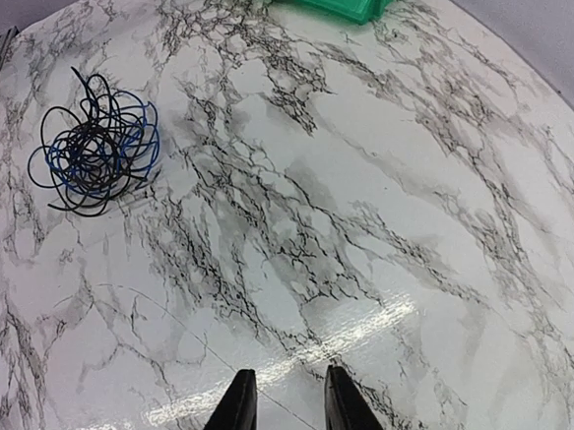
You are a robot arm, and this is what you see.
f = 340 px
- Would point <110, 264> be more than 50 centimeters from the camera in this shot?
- no
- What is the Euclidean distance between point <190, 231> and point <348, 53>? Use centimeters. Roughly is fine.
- About 25 centimeters apart.
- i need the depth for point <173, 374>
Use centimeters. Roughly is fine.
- I'd estimate 20 centimeters.
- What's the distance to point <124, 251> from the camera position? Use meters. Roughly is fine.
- The depth is 0.25 meters.
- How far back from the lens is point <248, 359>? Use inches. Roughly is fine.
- 8 inches, roughly.
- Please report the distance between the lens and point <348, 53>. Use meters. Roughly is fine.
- Its depth is about 0.34 meters.
